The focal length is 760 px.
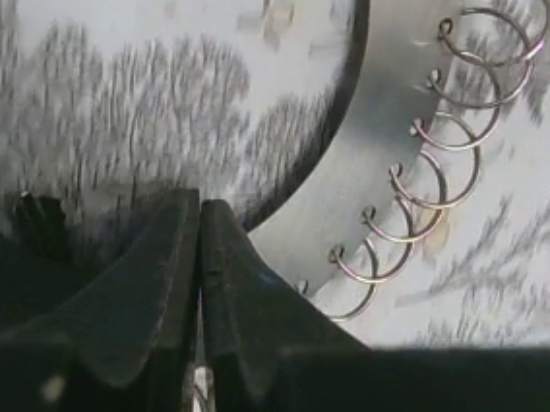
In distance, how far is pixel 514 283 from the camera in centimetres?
23.6

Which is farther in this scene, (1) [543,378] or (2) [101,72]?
(2) [101,72]

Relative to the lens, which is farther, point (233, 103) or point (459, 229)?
point (459, 229)

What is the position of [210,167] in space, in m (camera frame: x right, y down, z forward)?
(-0.013, -0.008, 0.151)

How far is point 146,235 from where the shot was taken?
11.9 cm

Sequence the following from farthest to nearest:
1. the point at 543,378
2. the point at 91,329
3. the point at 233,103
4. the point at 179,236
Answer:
1. the point at 233,103
2. the point at 179,236
3. the point at 91,329
4. the point at 543,378

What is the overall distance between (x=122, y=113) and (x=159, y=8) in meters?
0.020

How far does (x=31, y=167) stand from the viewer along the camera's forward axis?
129mm

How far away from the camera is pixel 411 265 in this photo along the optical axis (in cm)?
20.3

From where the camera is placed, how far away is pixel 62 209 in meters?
0.136

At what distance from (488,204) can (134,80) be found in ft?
0.377

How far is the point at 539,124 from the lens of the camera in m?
0.208

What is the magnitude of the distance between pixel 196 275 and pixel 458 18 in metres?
0.098

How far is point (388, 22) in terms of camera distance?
0.161 meters

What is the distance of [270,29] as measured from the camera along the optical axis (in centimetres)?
14.5

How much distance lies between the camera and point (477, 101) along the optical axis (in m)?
0.189

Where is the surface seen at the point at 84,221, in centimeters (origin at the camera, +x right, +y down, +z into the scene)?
(-3.5, 0.3, 13.9)

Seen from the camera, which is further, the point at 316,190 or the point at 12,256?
the point at 316,190

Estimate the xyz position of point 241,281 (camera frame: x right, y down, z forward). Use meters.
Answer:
(-0.005, 0.010, 0.101)

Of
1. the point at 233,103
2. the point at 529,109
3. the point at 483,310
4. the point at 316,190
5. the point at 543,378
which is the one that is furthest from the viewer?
the point at 483,310

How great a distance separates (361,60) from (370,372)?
0.133 metres

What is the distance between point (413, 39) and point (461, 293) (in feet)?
0.276

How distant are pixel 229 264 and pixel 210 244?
0.038 feet
